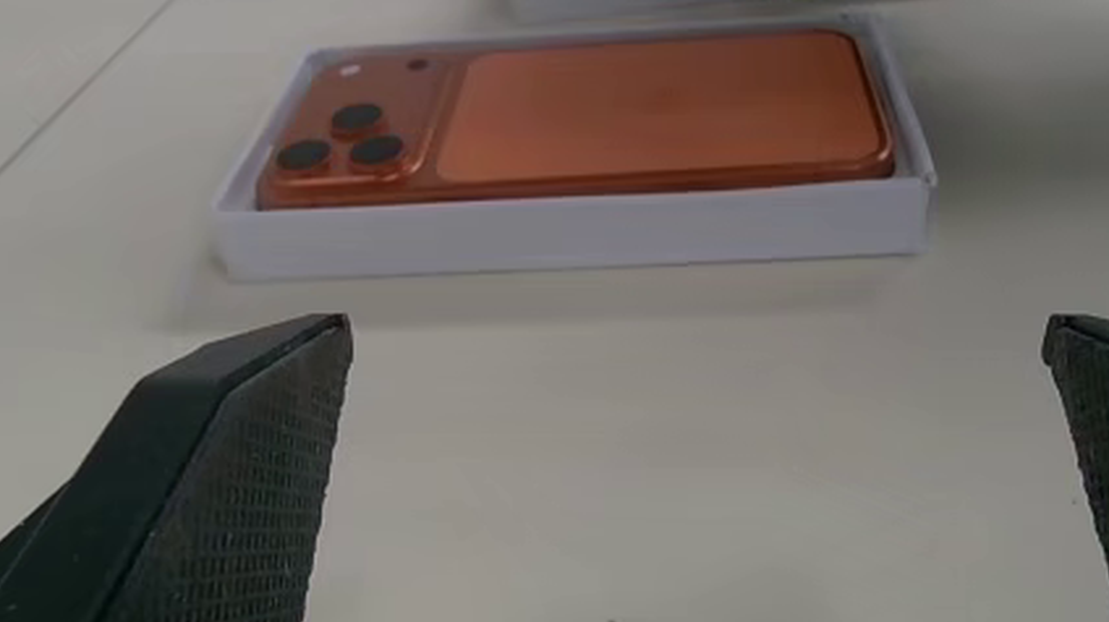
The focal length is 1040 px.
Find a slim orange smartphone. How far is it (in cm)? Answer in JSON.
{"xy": [746, 108], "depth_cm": 26.4}
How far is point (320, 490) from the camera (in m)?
0.10
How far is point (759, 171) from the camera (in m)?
0.24
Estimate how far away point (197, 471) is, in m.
0.07
